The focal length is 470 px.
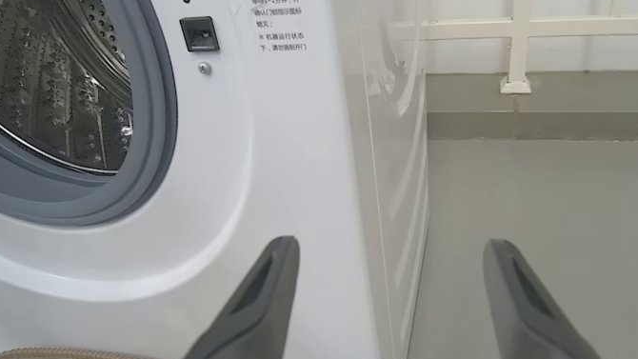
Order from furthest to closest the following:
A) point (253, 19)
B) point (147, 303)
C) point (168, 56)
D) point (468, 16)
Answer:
1. point (468, 16)
2. point (147, 303)
3. point (168, 56)
4. point (253, 19)

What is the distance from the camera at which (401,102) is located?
0.475 m

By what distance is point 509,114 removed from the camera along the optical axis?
1.001 meters

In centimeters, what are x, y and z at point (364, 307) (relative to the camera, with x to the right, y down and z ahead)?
(3.6, 10.2, 38.0)

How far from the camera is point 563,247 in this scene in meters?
0.722

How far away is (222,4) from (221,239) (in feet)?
0.604

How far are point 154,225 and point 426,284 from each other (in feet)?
1.387

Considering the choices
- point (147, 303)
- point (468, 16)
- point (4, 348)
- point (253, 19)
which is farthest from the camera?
point (468, 16)

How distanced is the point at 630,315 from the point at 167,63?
633 mm

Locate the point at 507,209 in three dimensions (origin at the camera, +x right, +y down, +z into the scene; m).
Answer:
(0.337, 0.055, 0.823)

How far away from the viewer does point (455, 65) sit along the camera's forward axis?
43.24 inches

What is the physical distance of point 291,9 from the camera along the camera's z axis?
0.262 m

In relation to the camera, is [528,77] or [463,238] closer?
[463,238]

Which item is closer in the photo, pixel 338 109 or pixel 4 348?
pixel 338 109

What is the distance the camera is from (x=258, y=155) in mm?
325

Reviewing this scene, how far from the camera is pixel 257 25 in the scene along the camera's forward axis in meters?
0.271

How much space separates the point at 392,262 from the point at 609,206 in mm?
562

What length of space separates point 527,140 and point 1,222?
94.5 centimetres

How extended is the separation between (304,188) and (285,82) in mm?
77

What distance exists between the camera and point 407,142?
52.3 centimetres

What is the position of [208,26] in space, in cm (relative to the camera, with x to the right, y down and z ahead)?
(-6.8, -9.4, 29.9)

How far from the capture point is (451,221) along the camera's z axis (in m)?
0.816
